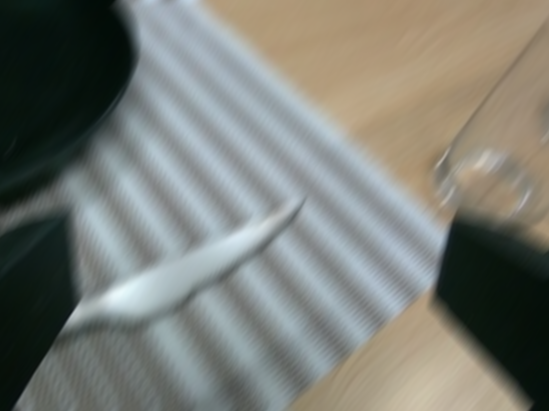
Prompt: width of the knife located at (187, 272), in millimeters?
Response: 19

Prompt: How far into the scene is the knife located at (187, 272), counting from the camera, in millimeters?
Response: 174

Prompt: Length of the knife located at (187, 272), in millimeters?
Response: 104

